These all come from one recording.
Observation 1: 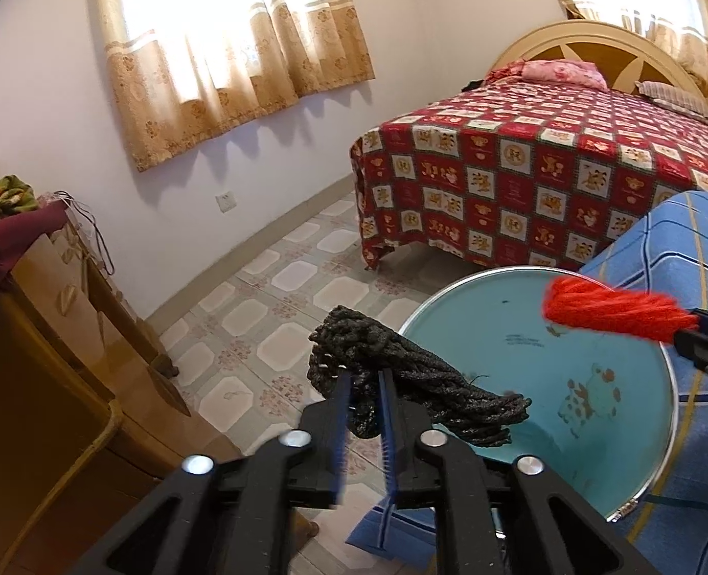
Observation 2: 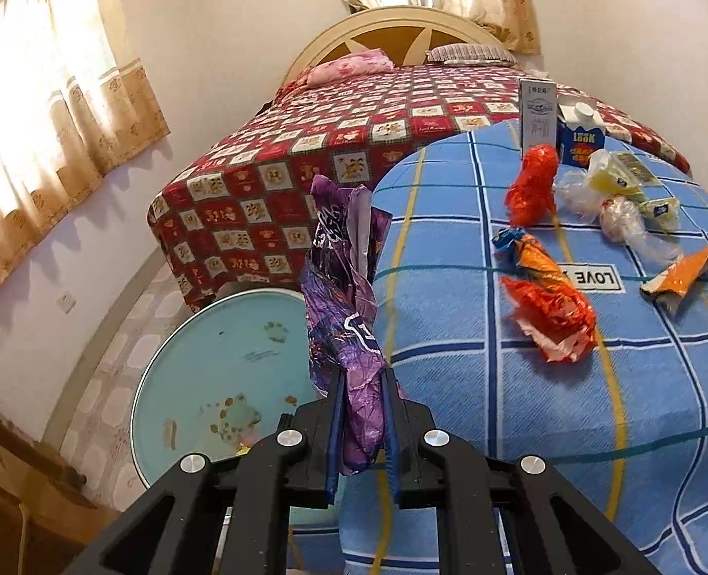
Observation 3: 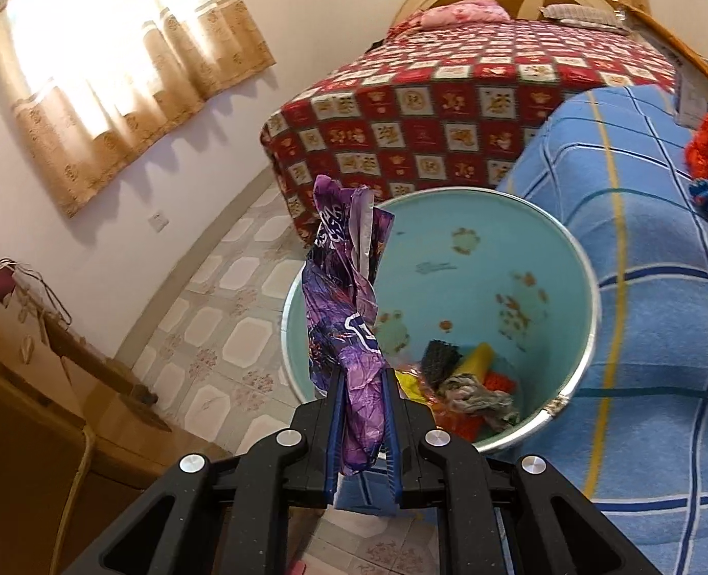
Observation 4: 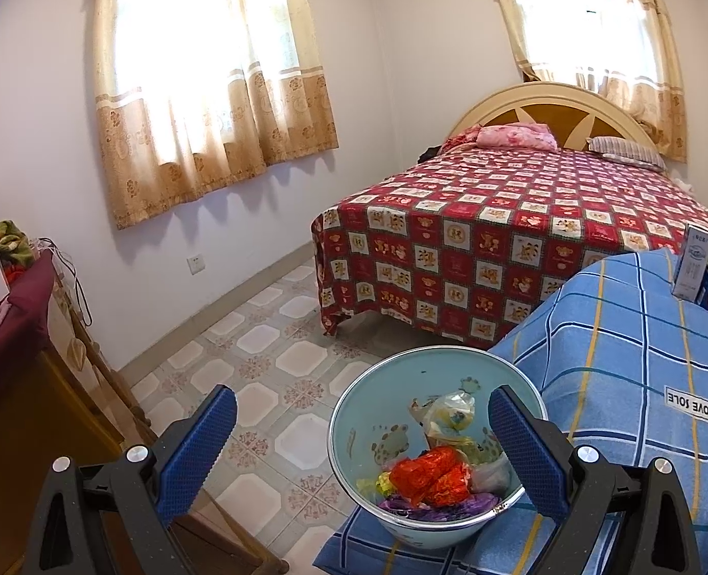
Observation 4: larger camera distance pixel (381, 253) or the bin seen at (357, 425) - Pixel (381, 253).
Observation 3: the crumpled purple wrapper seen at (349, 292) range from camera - 14 cm.
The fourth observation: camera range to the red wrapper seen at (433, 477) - 31 cm.
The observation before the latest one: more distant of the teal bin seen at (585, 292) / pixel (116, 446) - Pixel (116, 446).
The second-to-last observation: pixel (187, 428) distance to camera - 90 cm.
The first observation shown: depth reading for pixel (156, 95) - 93 cm.
